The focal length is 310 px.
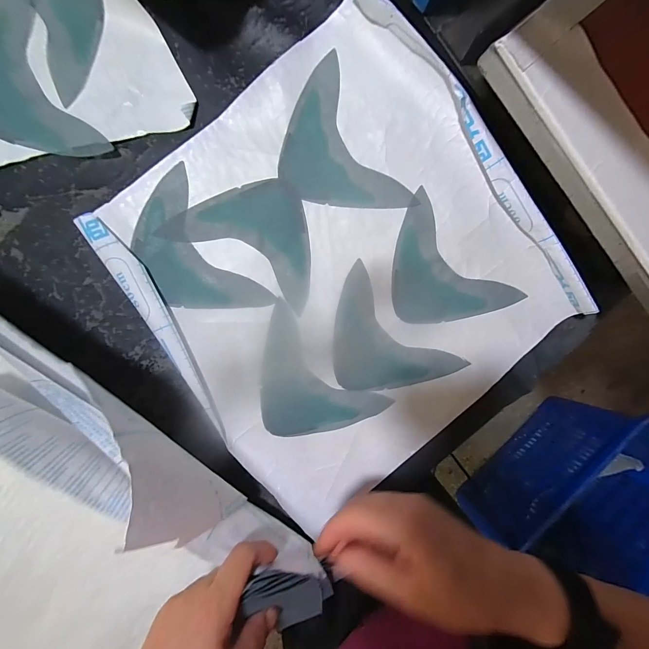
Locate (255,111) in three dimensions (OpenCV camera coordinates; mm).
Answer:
(-73, -226, 330)

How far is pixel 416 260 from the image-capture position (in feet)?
1.189

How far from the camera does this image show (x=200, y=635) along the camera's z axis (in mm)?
213

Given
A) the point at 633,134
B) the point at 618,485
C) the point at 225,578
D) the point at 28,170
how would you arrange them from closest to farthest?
the point at 225,578, the point at 633,134, the point at 28,170, the point at 618,485

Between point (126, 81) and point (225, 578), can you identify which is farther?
point (126, 81)

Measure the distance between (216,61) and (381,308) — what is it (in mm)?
319

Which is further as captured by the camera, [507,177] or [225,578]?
[507,177]

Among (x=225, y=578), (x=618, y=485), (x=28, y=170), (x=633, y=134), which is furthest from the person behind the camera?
(x=618, y=485)

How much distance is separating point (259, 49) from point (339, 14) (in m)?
0.089

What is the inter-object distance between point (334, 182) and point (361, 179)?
0.030 meters

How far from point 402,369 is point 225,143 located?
32.2cm

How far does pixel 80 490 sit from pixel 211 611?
0.129 metres

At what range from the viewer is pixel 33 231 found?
319 millimetres

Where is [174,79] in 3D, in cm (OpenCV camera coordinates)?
(-15.6, -25.6, 32.5)

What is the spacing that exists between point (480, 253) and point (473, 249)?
0.033 ft

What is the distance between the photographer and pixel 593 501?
1101 millimetres

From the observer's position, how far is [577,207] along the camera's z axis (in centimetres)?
28.5

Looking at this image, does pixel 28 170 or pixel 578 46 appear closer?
pixel 578 46

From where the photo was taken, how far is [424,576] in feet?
0.697

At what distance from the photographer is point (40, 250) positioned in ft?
1.051

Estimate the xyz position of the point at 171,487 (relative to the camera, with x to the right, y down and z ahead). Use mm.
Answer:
(-108, 114, 219)

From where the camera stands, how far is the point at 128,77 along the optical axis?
319mm

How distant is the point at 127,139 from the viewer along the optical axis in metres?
0.320
